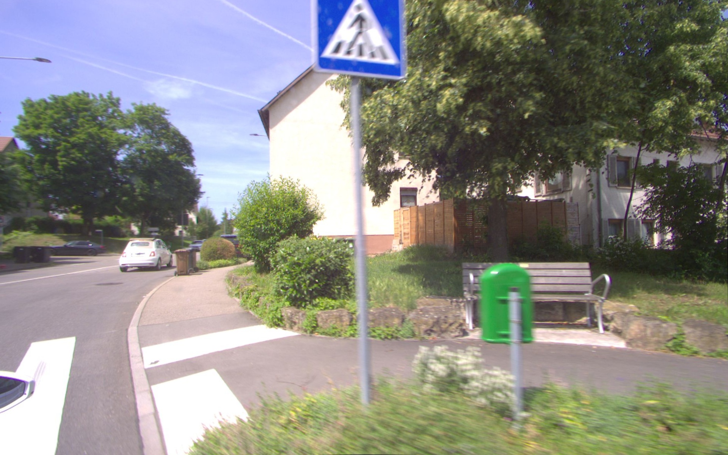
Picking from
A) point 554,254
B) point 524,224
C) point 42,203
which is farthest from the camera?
point 42,203

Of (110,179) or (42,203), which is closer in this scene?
(110,179)

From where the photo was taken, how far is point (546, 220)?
1412 centimetres

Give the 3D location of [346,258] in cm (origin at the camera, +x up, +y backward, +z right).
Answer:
(-39, -636, -31)

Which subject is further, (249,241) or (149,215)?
(149,215)

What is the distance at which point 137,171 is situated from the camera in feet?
143

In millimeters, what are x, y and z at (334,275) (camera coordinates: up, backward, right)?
(-646, -6123, -497)

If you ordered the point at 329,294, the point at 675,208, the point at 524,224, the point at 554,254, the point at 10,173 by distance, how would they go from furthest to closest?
1. the point at 10,173
2. the point at 524,224
3. the point at 554,254
4. the point at 675,208
5. the point at 329,294

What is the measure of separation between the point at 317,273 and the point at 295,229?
4.69m

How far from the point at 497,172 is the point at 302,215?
18.9ft

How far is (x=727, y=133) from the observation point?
764 centimetres

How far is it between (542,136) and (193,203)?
58313 millimetres

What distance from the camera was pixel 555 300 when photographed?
5.58 m

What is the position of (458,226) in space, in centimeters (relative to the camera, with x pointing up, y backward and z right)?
(28, -1360, 346)

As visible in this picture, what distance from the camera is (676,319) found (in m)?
5.33

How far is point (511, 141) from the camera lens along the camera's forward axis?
647 centimetres

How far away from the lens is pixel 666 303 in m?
6.35

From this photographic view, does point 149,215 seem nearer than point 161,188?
No

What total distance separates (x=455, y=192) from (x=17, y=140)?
5594cm

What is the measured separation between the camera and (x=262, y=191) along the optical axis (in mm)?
10933

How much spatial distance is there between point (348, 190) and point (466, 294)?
12.7 m

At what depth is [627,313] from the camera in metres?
5.45

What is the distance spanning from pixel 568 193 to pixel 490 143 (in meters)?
13.1
